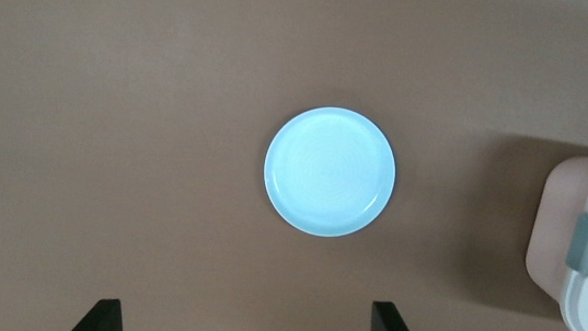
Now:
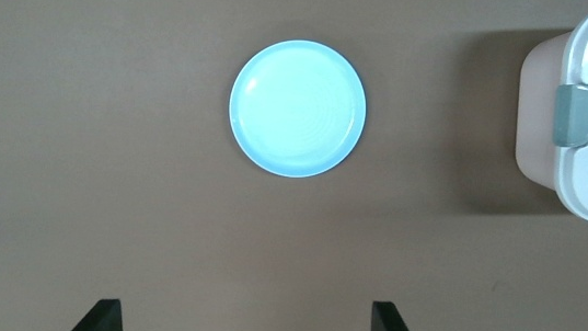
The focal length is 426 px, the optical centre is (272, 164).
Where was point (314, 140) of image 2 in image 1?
[339, 203]
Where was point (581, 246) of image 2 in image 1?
out of view
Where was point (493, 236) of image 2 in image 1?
[489, 327]
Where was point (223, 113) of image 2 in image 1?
[259, 159]
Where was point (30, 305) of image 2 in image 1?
[37, 298]
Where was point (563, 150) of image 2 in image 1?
[574, 273]
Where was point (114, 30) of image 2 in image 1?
[173, 61]
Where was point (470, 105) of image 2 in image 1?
[492, 201]
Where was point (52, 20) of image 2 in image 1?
[117, 40]
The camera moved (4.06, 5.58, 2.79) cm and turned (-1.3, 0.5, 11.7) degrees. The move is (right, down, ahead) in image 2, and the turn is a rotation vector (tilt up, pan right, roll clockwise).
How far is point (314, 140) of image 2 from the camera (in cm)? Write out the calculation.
In image 1: (339, 203)
Lens distortion: small
Corrected for the turn = (339, 203) rotated by (1.3, -0.5, -11.7) degrees = (341, 179)
Parallax in y = 179 - 140 = 39 px
Pixels from centre = 179 - 164 = 15 px
Depth = (focal length * move down - pixels from centre * move ahead) / parallax = (426 * 5.58 - 15 * 2.79) / 39 = (2377.08 - 41.85) / 39 = 2335.23 / 39 = 59.9 cm
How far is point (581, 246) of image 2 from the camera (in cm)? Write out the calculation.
In image 1: out of view, so can't triangulate
Depth ≈ 62.0 cm
